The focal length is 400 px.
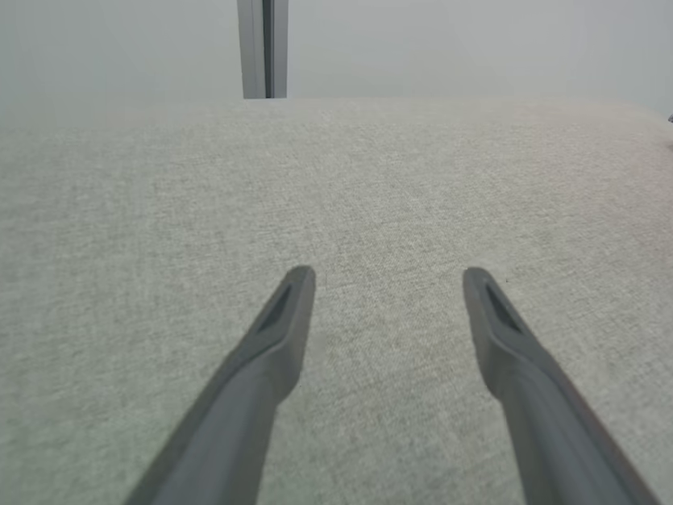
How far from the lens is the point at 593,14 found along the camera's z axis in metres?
0.66

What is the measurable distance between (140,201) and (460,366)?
0.15 m

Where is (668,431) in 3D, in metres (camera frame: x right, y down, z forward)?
(0.112, 0.062, 0.116)

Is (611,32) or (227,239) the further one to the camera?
(611,32)

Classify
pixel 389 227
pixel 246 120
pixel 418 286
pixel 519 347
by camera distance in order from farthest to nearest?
pixel 246 120 → pixel 389 227 → pixel 418 286 → pixel 519 347

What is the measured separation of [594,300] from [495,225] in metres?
0.06

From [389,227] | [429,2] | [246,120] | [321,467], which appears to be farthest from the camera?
[429,2]

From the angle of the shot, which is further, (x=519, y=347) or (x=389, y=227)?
(x=389, y=227)

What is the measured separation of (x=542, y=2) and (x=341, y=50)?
0.37 m

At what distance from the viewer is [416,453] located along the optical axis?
0.11m

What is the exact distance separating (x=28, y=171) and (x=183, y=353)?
13.7cm

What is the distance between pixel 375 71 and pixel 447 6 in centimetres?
14.9

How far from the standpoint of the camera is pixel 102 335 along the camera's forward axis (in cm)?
13.4

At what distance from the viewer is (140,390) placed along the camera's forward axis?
122mm

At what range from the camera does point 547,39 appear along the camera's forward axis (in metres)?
0.67

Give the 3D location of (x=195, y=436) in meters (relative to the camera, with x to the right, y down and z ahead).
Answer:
(-0.022, 0.029, 0.067)

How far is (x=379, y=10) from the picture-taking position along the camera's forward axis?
0.57 m

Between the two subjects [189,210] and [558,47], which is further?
[558,47]

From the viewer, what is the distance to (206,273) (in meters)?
0.16

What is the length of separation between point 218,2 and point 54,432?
0.55m

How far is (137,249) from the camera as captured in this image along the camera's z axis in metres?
0.16

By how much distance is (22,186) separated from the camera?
19.2 cm

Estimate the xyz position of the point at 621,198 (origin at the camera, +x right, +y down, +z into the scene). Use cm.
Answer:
(17.9, -3.4, 22.3)
